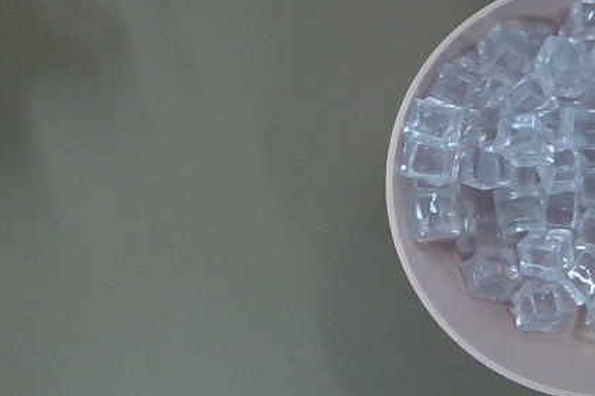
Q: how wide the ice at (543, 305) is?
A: Roughly 3.3 cm.
